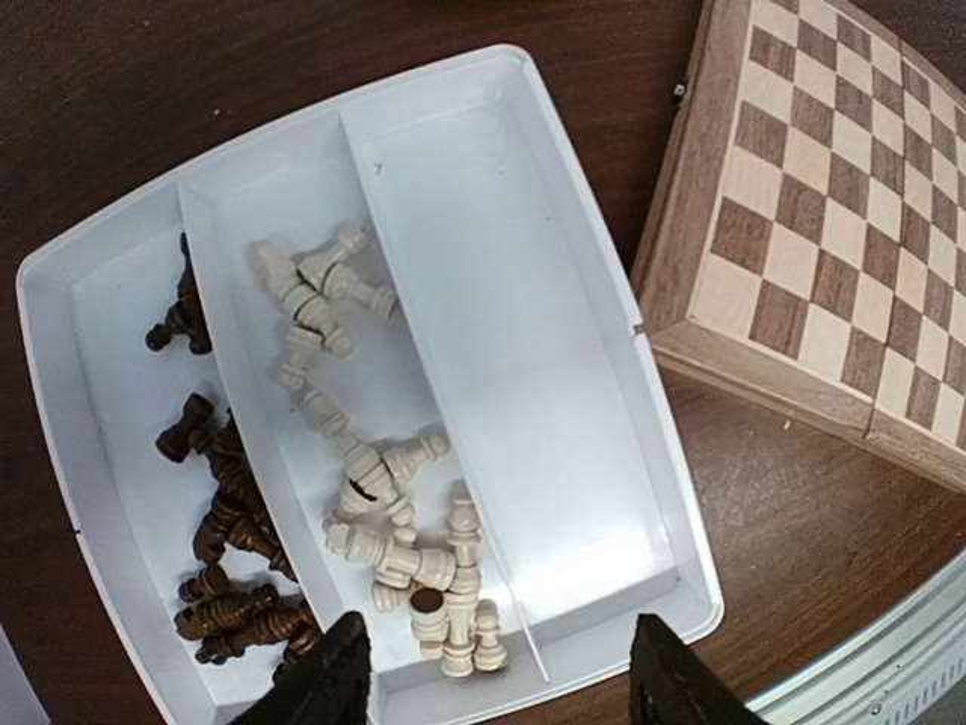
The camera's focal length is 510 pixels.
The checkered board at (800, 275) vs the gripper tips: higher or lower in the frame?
Higher.
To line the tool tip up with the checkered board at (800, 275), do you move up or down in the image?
Up.
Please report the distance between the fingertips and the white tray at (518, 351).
14.7 cm.
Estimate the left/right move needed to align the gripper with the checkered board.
14.4 cm to the right.
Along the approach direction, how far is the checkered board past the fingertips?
15.2 cm.
